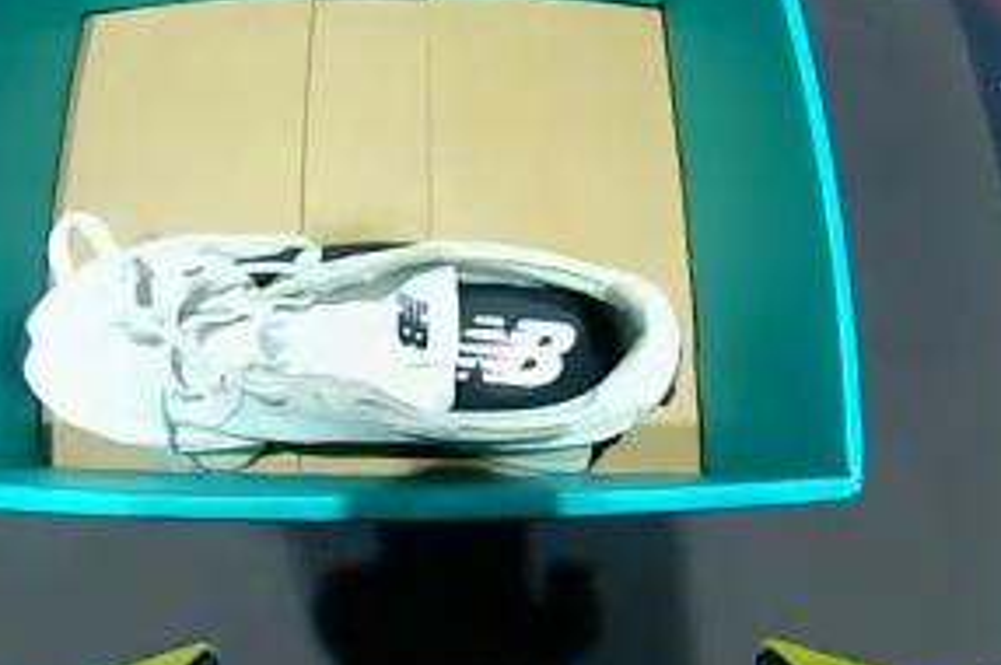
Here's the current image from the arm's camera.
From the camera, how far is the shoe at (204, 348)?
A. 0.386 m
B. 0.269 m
B
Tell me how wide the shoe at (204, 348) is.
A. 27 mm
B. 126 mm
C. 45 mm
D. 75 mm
D
